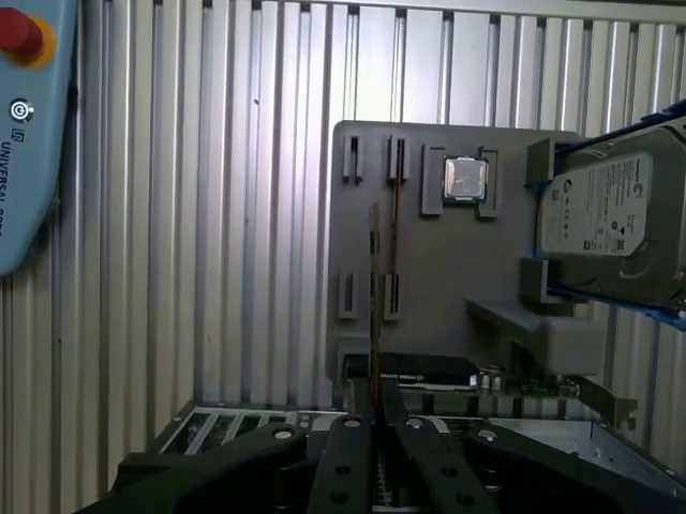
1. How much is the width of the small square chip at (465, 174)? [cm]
3.4 centimetres
